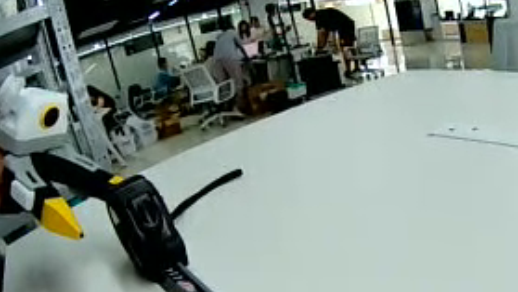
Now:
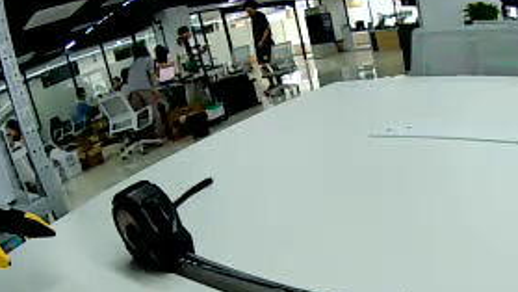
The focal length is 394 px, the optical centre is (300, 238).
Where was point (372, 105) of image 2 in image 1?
[441, 99]
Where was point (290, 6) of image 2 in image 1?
out of view
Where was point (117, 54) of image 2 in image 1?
[203, 27]
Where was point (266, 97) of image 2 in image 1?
[349, 80]
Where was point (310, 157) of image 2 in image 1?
[355, 155]
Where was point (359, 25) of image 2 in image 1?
[448, 14]
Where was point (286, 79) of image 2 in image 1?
[372, 63]
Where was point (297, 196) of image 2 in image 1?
[322, 204]
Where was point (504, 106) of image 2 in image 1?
out of view
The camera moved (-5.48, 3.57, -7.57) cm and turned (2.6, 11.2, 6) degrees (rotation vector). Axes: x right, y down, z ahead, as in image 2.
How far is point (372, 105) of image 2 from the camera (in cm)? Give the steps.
Same point in image 1: (441, 99)
Lens distortion: too large to triangulate
Estimated depth ~ 84.5 cm
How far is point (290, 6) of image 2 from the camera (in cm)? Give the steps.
Same point in image 1: out of view, so can't triangulate
Estimated depth ~ 507.5 cm
